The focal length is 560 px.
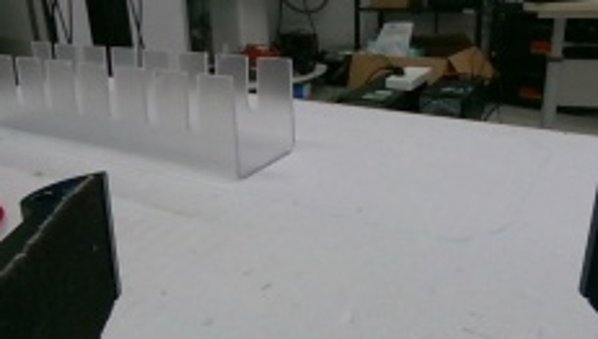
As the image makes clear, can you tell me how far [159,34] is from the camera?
2.428m

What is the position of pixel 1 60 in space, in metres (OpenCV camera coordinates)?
(-0.244, -0.089, 0.456)

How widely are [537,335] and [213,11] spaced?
3.167m

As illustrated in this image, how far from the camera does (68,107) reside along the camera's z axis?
16.82 inches

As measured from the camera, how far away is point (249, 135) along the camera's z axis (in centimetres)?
41.7

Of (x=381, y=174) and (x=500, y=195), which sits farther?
(x=381, y=174)

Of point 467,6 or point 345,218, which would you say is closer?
point 345,218

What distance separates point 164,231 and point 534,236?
0.608 feet

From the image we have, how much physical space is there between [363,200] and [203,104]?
0.380ft

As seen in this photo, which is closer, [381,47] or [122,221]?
[122,221]

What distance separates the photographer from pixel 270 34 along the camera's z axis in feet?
11.579

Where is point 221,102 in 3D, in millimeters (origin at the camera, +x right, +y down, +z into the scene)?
(-47, -41, 341)

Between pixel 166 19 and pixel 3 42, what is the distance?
2.144 ft

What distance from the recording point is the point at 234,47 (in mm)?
3215

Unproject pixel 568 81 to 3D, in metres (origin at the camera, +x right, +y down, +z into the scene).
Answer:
(0.835, -0.273, 1.760)

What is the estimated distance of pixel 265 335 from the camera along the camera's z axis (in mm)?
212

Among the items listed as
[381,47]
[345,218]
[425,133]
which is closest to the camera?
[345,218]

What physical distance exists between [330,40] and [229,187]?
130.84 inches

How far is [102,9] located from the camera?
138.8cm

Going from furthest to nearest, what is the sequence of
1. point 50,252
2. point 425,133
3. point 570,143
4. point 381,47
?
point 381,47 → point 425,133 → point 570,143 → point 50,252

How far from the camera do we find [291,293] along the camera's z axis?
0.776 feet

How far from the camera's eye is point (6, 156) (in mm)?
417

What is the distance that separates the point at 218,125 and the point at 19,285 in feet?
0.922
